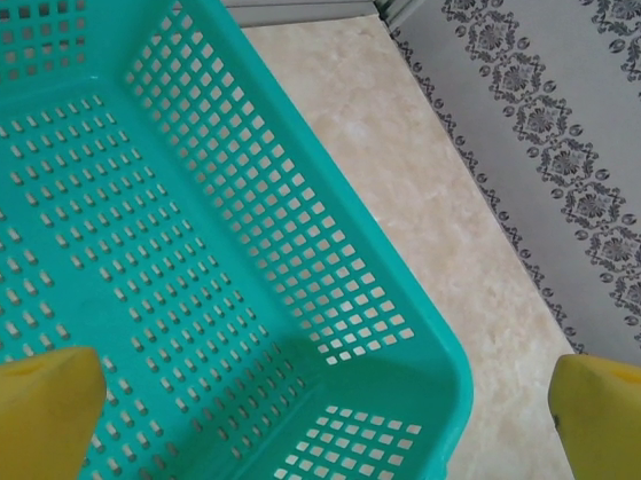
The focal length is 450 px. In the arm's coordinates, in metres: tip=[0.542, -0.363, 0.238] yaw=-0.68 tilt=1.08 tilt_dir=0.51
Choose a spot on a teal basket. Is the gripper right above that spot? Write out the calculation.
Teal basket: pixel (162, 219)
Spot straight below the gripper: (108, 421)
Error right in the picture ≈ 0.006 m
Error up in the picture ≈ 0.125 m
Picture right, in the arm's axes = (cos(yaw), sin(yaw)) = (cos(-0.68), sin(-0.68)) = (0.778, -0.629)
Picture up, in the arm's axes = (-sin(yaw), cos(yaw)) = (0.629, 0.778)
Move = error right × picture right + error up × picture up = 0.006 × (0.778, -0.629) + 0.125 × (0.629, 0.778) = (0.083, 0.093) m
Goal = tip + move = (0.542, -0.363) + (0.083, 0.093) = (0.625, -0.270) m
Length of the move = √(0.083² + 0.093²) = 0.125 m
Lined up (within 0.02 m)? 0.125 ≥ 0.02, so no
